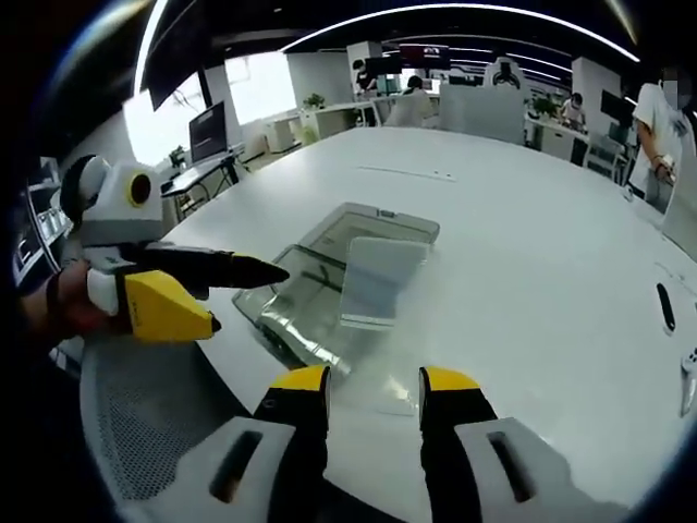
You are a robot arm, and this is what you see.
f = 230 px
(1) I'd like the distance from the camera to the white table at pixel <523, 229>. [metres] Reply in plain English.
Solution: From where the picture was taken, the white table at pixel <523, 229> is about 0.340 metres away.
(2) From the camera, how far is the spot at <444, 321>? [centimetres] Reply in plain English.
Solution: From where the picture was taken, the spot at <444, 321> is about 24.1 centimetres away.
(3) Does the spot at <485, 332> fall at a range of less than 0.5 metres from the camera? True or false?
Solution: True
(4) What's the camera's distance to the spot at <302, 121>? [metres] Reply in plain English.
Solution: In this image, the depth of the spot at <302, 121> is roughly 3.535 metres.
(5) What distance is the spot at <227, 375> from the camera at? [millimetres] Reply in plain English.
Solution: The spot at <227, 375> lies at roughly 215 millimetres from the camera.
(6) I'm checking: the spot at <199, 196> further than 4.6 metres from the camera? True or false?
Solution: False
